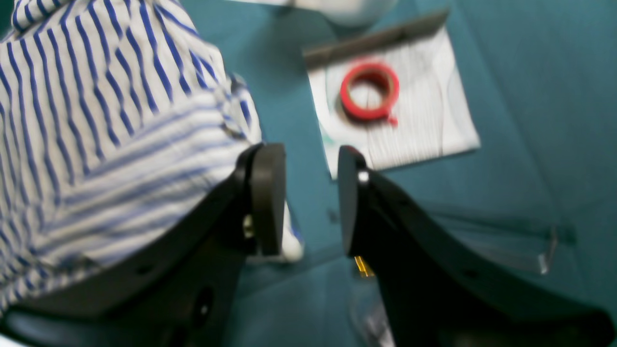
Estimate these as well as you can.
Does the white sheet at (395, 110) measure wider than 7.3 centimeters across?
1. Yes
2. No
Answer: 1. Yes
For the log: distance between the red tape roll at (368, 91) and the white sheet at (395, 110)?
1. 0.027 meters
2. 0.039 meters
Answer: 1. 0.027 meters
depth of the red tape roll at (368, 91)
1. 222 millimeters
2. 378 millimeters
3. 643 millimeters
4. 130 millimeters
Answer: 1. 222 millimeters
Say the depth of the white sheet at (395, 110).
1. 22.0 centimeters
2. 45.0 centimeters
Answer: 1. 22.0 centimeters
